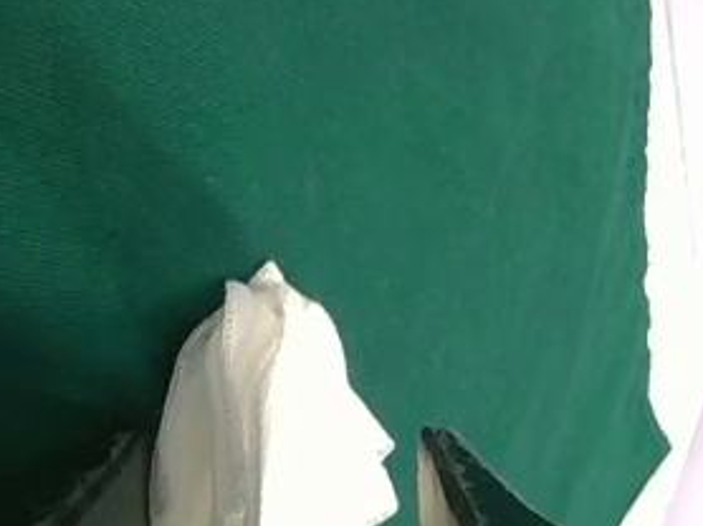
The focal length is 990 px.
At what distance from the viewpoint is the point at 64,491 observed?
0.371ft

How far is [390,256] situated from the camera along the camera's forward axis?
20.7cm

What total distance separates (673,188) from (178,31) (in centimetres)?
41.4

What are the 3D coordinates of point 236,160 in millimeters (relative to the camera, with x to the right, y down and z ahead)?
(-17, -15, 150)

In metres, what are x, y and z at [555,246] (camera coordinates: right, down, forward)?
(0.063, -0.005, 0.307)

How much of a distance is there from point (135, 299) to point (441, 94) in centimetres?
9.3

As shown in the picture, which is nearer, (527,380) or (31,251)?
(31,251)

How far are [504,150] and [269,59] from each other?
10.9 cm

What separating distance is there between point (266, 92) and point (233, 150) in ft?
0.036

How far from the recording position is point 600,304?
385mm

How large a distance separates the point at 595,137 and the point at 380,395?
125mm

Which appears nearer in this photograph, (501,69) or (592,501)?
(501,69)

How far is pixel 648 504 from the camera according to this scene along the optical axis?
0.802 metres

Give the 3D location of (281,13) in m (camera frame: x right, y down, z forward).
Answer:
(-0.011, -0.038, 0.149)

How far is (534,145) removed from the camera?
0.264 meters

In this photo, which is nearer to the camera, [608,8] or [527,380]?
[608,8]

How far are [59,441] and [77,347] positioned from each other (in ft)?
0.043

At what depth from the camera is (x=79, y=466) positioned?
124mm

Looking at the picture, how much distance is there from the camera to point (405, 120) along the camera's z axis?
19.6 cm

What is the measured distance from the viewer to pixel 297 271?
0.573ft

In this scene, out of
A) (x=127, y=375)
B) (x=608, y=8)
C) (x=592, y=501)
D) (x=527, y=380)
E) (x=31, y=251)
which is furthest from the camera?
(x=592, y=501)

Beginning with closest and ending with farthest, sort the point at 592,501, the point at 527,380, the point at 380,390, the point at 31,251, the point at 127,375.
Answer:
the point at 31,251
the point at 127,375
the point at 380,390
the point at 527,380
the point at 592,501

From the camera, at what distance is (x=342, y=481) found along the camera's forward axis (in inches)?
6.67
